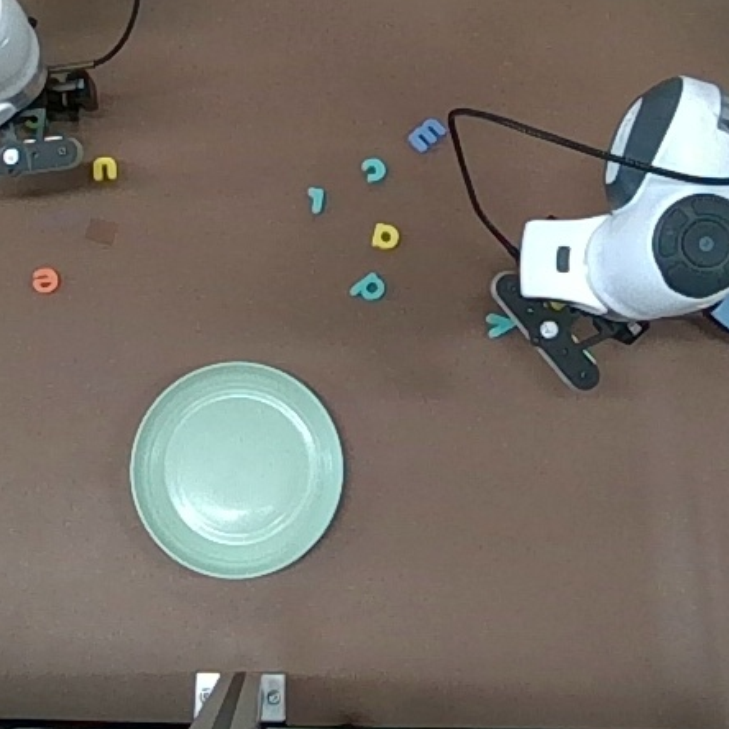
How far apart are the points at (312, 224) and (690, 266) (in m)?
0.460
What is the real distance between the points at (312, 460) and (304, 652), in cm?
17.1
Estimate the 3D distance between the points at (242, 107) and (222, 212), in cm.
12.0
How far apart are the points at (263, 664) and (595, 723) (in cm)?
30.2
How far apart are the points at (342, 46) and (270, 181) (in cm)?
17.7
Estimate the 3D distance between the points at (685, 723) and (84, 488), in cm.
58.4
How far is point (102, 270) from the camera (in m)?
1.099
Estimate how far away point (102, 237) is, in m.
1.108
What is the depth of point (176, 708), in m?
0.964
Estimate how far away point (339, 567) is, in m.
1.002
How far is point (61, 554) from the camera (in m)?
1.007
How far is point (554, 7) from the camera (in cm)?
119.6
